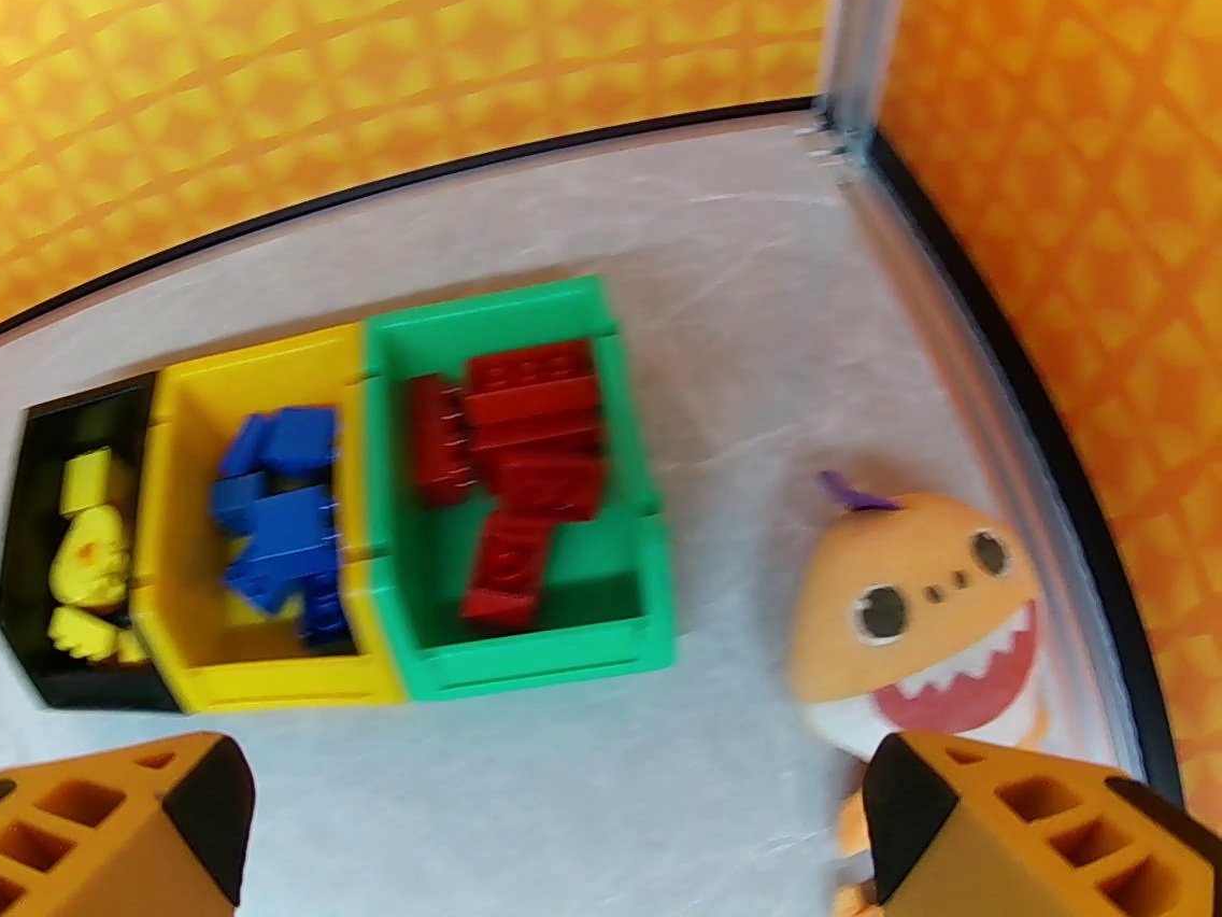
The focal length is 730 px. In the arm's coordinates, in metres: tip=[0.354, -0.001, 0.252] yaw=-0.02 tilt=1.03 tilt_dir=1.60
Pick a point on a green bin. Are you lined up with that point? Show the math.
Green bin: at (534, 666)
Spot straight below the gripper: (598, 794)
Offset right in the picture ≈ -0.026 m
Offset up in the picture ≈ 0.057 m
Picture right, in the arm's axes = (cos(yaw), sin(yaw)) = (cos(-0.02), sin(-0.02)) = (1.000, -0.020)
Picture up, in the arm's axes = (-sin(yaw), cos(yaw)) = (0.020, 1.000)
Move = offset right × picture right + offset up × picture up = -0.026 × (1.000, -0.020) + 0.057 × (0.020, 1.000) = (-0.025, 0.058) m
New position = tip + move = (0.354, -0.001) + (-0.025, 0.058) = (0.329, 0.057) m
Length of the move = √((-0.025)² + 0.058²) = 0.063 m
Lined up (within 0.02 m)? 0.063 ≥ 0.02, so no
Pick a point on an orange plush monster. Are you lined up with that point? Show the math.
Orange plush monster: at (921, 612)
Spot straight below the gripper: (598, 794)
Offset right in the picture ≈ 0.127 m
Offset up in the picture ≈ 0.053 m
Picture right, in the arm's axes = (cos(yaw), sin(yaw)) = (cos(-0.02), sin(-0.02)) = (1.000, -0.020)
Picture up, in the arm's axes = (-sin(yaw), cos(yaw)) = (0.020, 1.000)
Move = offset right × picture right + offset up × picture up = 0.127 × (1.000, -0.020) + 0.053 × (0.020, 1.000) = (0.128, 0.050) m
New position = tip + move = (0.354, -0.001) + (0.128, 0.050) = (0.482, 0.049) m
Length of the move = √(0.128² + 0.050²) = 0.137 m
Lined up (within 0.02 m)? 0.137 ≥ 0.02, so no
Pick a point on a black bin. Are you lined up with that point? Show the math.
Black bin: at (61, 505)
Spot straight below the gripper: (598, 794)
Offset right in the picture ≈ -0.327 m
Offset up in the picture ≈ 0.143 m
Picture right, in the arm's axes = (cos(yaw), sin(yaw)) = (cos(-0.02), sin(-0.02)) = (1.000, -0.020)
Picture up, in the arm's axes = (-sin(yaw), cos(yaw)) = (0.020, 1.000)
Move = offset right × picture right + offset up × picture up = -0.327 × (1.000, -0.020) + 0.143 × (0.020, 1.000) = (-0.324, 0.150) m
New position = tip + move = (0.354, -0.001) + (-0.324, 0.150) = (0.030, 0.149) m
Length of the move = √((-0.324)² + 0.150²) = 0.357 m
Lined up (within 0.02 m)? 0.357 ≥ 0.02, so no
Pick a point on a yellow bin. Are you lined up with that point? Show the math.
Yellow bin: at (180, 505)
Spot straight below the gripper: (598, 794)
Offset right in the picture ≈ -0.207 m
Offset up in the picture ≈ 0.131 m
Picture right, in the arm's axes = (cos(yaw), sin(yaw)) = (cos(-0.02), sin(-0.02)) = (1.000, -0.020)
Picture up, in the arm's axes = (-sin(yaw), cos(yaw)) = (0.020, 1.000)
Move = offset right × picture right + offset up × picture up = -0.207 × (1.000, -0.020) + 0.131 × (0.020, 1.000) = (-0.204, 0.135) m
New position = tip + move = (0.354, -0.001) + (-0.204, 0.135) = (0.150, 0.134) m
Length of the move = √((-0.204)² + 0.135²) = 0.245 m
Lined up (within 0.02 m)? 0.245 ≥ 0.02, so no
